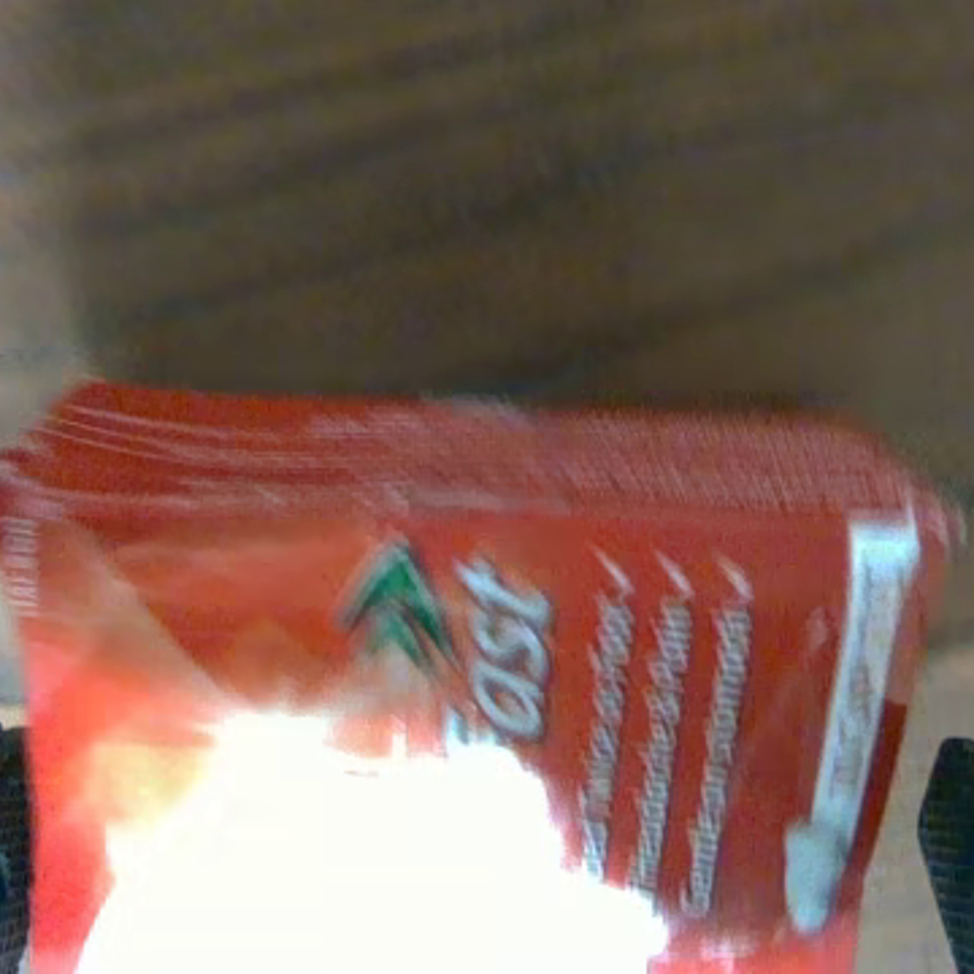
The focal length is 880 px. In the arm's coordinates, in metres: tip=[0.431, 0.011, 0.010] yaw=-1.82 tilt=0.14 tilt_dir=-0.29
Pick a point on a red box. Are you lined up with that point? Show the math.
Red box: pixel (472, 623)
Where the gripper would land: (485, 805)
Gap right in the image ≈ -0.001 m
Gap up in the image ≈ 0.029 m
Image right, in the arm's axes = (cos(yaw), sin(yaw)) = (cos(-1.82), sin(-1.82)) = (-0.247, -0.969)
Image up, in the arm's axes = (-sin(yaw), cos(yaw)) = (0.969, -0.247)
Move = gap right · image right + gap up · image up = -0.001 · (-0.247, -0.969) + 0.029 · (0.969, -0.247) = (0.028, -0.006) m
Target = tip + move = (0.431, 0.011) + (0.028, -0.006) = (0.459, 0.005) m
Length of the move = √(0.028² + (-0.006)²) = 0.029 m
Lined up (within 0.02 m)? 0.029 ≥ 0.02, so no
